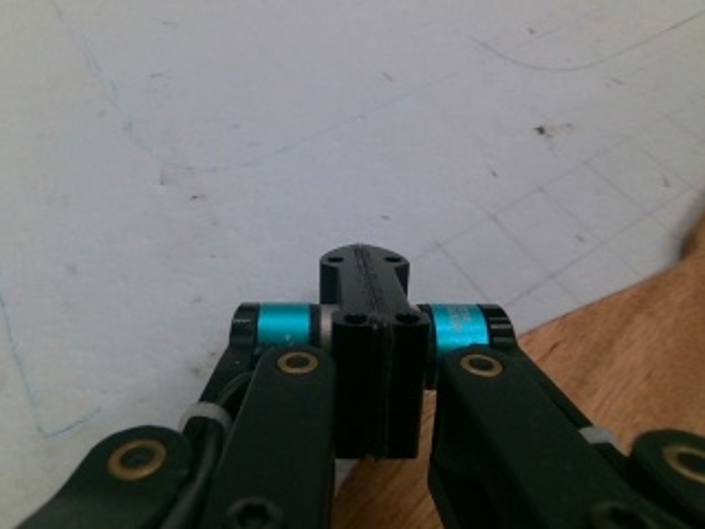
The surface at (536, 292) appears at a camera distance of 13 cm.
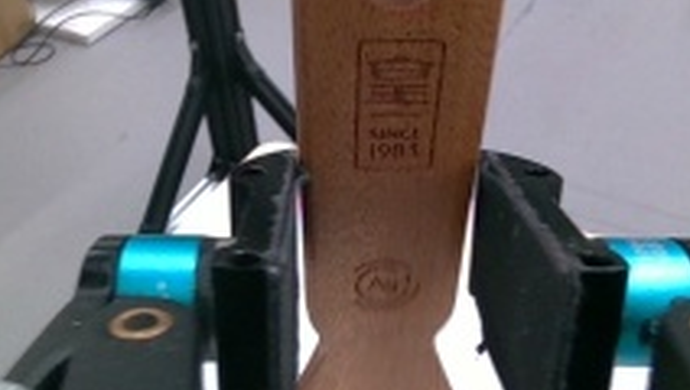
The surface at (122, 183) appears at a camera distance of 161 cm.
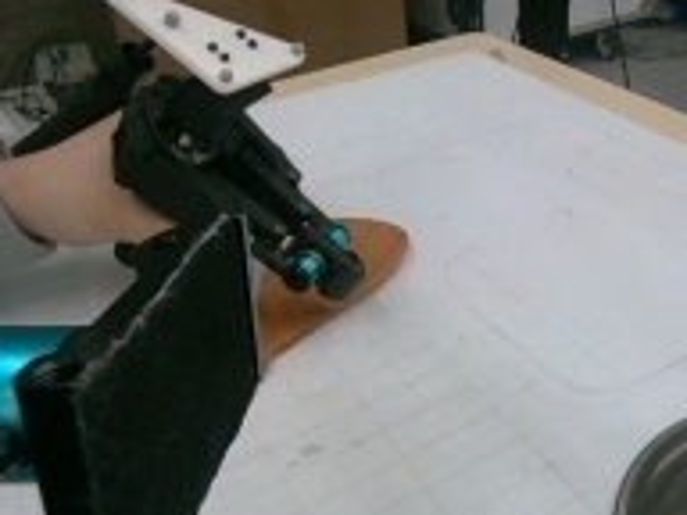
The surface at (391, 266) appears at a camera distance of 45 cm.
